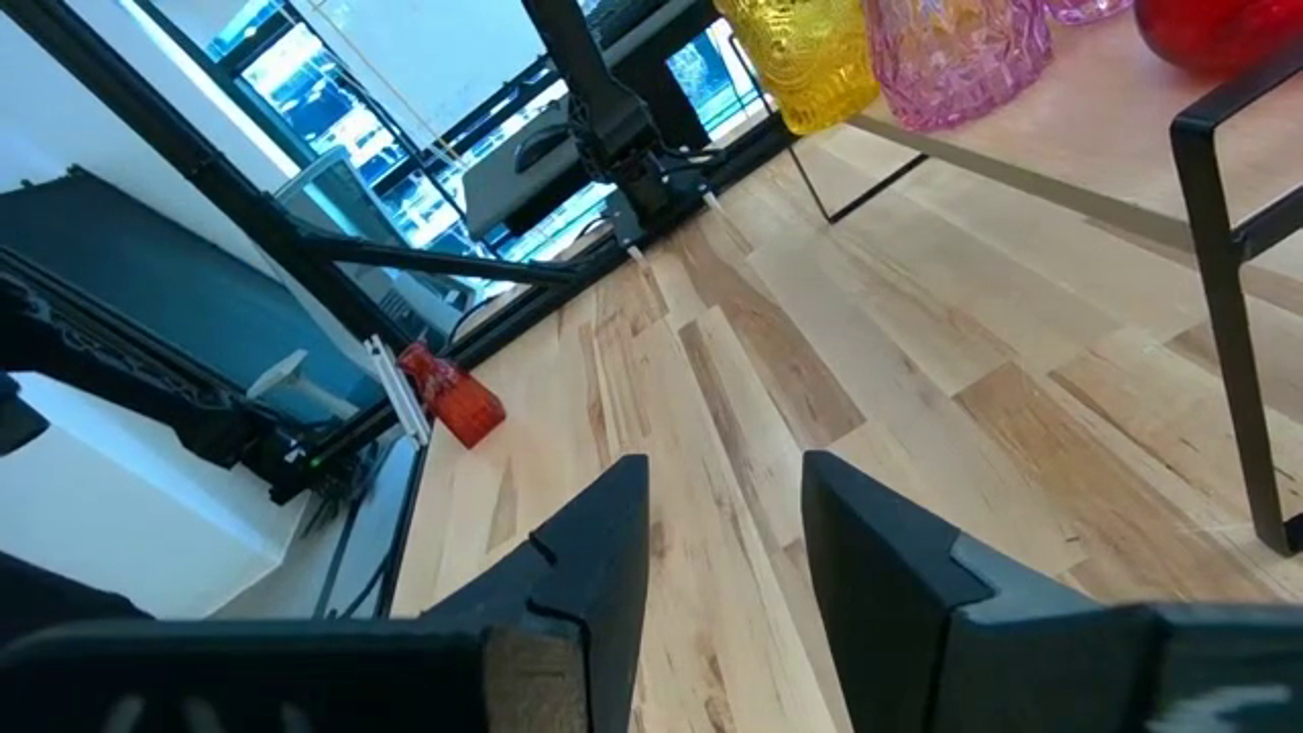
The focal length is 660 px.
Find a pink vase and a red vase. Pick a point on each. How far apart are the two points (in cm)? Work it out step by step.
Pink vase: pixel (961, 49), depth ≈ 26.5 cm
Red vase: pixel (1214, 37), depth ≈ 19.5 cm
Offset across the image ≈ 5.3 cm
Depth offset = 26.5 − 19.5 = 7.0 cm
Distance = √(offset across the image² + depth offset²) = √(5.3² + 7.0²) = 8.8 cm
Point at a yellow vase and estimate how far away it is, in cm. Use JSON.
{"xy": [803, 37], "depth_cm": 34.3}
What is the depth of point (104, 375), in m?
0.75
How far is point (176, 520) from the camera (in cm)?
280.3
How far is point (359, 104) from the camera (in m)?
3.34
